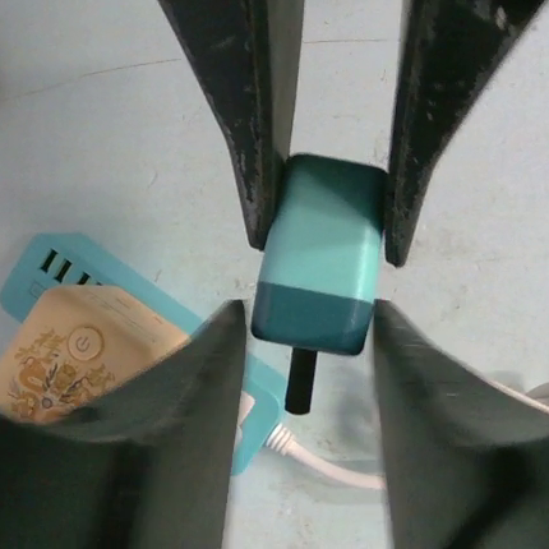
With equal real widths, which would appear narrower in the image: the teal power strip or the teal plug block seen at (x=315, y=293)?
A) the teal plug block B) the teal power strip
B)

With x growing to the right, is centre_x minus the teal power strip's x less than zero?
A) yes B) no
B)

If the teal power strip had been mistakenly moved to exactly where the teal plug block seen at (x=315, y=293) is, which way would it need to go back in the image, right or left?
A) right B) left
B)

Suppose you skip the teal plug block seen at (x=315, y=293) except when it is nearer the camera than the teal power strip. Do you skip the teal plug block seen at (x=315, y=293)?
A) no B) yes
A)

